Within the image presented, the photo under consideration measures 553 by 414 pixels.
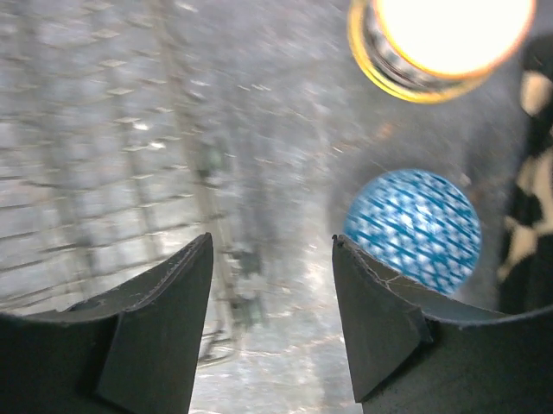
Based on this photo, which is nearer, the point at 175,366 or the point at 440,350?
the point at 440,350

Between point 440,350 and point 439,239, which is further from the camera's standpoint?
point 439,239

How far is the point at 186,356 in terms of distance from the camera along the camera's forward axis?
0.103m

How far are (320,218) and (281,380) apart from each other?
0.174 meters

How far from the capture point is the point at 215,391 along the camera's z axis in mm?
349

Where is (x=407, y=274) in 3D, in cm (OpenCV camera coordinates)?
(12.5, 6.4, 32.1)

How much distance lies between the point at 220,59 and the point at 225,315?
260 mm

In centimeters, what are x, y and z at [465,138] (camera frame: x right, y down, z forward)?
(19.1, -7.1, 33.8)

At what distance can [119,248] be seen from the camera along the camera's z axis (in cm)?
34.5

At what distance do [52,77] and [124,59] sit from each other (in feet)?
0.250

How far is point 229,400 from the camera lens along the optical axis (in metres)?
0.350

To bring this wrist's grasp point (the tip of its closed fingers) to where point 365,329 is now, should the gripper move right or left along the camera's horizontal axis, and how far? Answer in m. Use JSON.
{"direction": "right", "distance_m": 0.027}

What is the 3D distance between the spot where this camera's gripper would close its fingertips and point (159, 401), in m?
0.077

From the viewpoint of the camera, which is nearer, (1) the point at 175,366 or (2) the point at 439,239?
(1) the point at 175,366

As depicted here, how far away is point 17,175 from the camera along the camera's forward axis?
1.122 ft

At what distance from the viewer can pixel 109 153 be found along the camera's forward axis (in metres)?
0.341

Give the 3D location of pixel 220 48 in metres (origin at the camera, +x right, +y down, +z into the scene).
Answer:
(-0.056, -0.160, 0.336)

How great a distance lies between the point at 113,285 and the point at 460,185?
370 millimetres

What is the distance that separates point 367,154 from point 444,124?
8.4 centimetres

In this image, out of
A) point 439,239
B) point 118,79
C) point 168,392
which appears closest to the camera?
point 168,392

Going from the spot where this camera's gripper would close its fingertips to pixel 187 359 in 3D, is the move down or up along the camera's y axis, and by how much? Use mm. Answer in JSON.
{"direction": "down", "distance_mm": 30}

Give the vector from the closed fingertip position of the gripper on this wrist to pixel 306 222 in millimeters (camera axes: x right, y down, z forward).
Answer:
(32, -3, 193)

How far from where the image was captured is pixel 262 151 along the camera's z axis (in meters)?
0.340

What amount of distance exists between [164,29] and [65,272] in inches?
10.54

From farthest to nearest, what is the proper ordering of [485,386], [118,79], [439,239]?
[118,79]
[439,239]
[485,386]

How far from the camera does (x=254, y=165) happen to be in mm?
341

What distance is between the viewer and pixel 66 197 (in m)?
0.343
